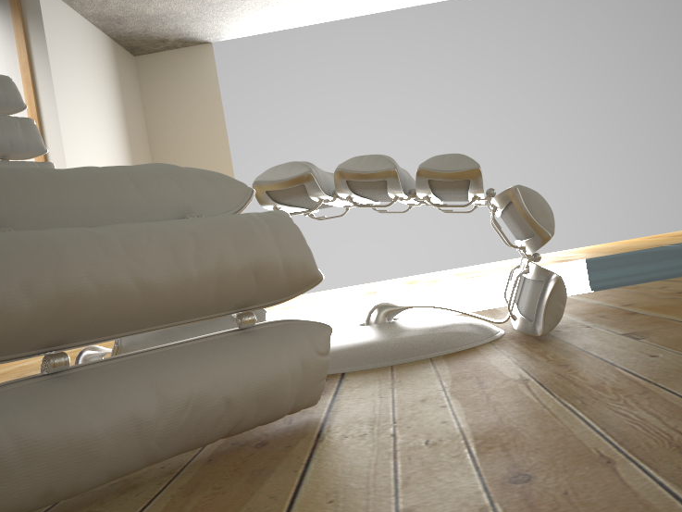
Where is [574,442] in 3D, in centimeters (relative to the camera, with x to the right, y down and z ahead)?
(23, 18, 79)

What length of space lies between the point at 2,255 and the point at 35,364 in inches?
122

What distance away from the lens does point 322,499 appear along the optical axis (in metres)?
0.75

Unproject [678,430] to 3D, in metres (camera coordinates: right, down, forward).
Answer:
(0.32, 0.16, 0.77)

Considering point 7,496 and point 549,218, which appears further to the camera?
point 549,218

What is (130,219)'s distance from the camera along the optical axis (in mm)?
1075

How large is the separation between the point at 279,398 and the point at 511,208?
0.70 m

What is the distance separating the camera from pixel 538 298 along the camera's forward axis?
1.54m

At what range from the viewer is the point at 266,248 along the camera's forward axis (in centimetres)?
108

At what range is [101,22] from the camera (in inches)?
261

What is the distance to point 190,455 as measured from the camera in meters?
1.06

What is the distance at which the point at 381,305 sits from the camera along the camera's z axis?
183 centimetres

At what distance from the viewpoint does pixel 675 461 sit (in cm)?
68

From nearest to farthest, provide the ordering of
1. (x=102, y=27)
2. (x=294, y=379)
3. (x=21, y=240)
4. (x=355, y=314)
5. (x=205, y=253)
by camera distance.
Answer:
(x=21, y=240), (x=205, y=253), (x=294, y=379), (x=355, y=314), (x=102, y=27)

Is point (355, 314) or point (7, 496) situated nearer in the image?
point (7, 496)

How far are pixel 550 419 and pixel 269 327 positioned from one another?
1.34ft

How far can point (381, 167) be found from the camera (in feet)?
5.17

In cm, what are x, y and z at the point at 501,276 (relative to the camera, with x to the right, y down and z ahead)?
(88, 11, 448)

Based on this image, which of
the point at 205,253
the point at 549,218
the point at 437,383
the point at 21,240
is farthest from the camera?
the point at 549,218

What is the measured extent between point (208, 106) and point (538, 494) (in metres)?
7.30

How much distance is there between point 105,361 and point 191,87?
702 cm

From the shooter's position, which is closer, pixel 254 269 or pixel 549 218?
pixel 254 269

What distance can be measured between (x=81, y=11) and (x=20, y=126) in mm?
4225
